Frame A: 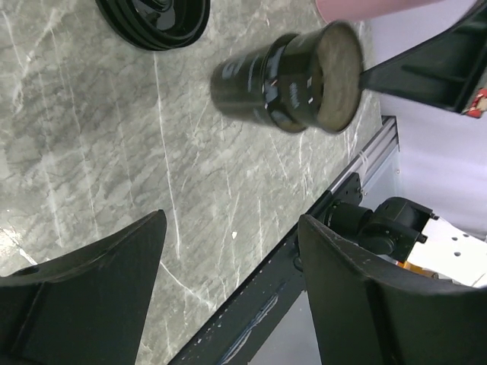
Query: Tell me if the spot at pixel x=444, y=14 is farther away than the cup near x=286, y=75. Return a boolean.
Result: True
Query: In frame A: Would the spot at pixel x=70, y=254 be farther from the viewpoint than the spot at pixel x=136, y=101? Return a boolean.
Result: False
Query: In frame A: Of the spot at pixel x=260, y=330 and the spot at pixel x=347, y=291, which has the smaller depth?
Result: The spot at pixel x=347, y=291
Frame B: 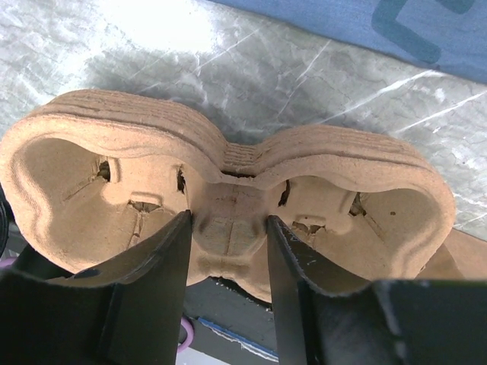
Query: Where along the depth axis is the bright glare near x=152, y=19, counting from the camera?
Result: 0.156 m
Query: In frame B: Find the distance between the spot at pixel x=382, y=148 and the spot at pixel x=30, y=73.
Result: 0.200 m
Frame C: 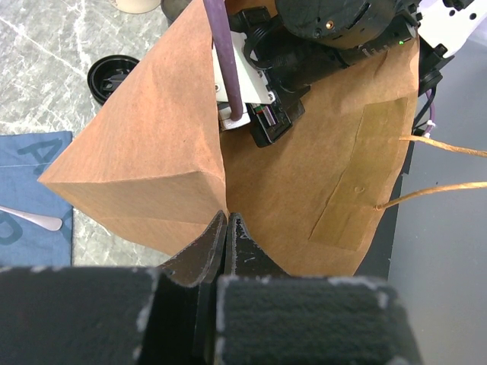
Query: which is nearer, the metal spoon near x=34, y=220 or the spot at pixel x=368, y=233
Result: The spot at pixel x=368, y=233
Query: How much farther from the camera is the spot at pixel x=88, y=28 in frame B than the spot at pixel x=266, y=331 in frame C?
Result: 0.130 m
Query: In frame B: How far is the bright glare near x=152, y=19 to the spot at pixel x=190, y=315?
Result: 0.277 m
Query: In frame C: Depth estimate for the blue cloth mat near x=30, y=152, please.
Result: 0.414 m
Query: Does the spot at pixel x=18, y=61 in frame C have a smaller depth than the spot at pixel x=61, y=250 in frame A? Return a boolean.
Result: False
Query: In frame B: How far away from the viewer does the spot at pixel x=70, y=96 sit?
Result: 0.131 m
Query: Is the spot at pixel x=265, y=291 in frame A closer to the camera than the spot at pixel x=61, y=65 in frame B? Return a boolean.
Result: False
